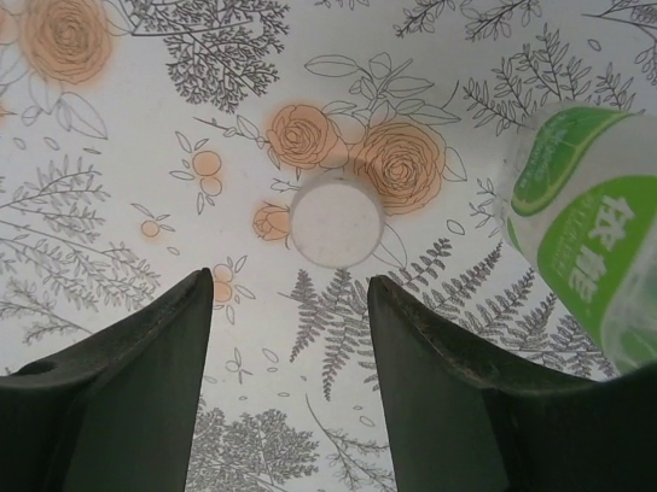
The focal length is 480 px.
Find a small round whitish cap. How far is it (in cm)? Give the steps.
Pixel: (336, 223)
Edge pixels: (290, 223), (383, 223)
Size in the image = 383 - 290 = 93 px
Physical size ~ 3.8 cm
Distance = focal length * physical size / size in the image = 480 * 3.8 / 93 = 19.6 cm
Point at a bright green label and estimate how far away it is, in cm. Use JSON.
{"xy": [588, 235], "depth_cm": 11.6}
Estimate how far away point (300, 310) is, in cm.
22.2
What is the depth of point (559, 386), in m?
0.063
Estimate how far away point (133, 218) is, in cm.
21.8
